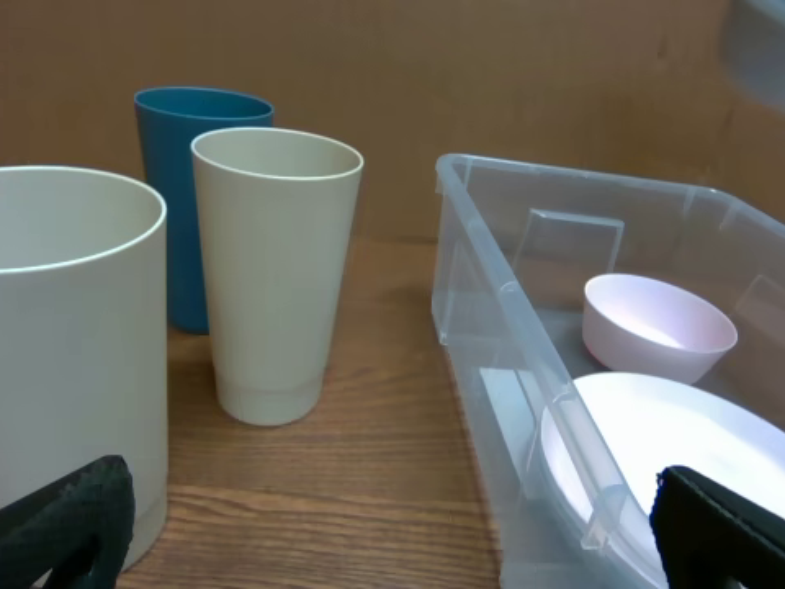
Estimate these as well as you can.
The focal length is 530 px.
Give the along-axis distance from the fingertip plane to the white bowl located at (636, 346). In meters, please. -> 0.274 m
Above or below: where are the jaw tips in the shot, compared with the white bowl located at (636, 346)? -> Below
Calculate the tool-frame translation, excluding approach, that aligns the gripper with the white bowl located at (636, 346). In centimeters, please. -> Right: 18.2 cm and down: 13.9 cm
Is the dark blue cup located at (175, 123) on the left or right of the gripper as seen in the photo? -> Left
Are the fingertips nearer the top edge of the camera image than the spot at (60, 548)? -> Yes
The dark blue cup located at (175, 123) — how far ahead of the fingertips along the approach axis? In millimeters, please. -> 256 mm
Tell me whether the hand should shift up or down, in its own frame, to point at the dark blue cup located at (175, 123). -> Up
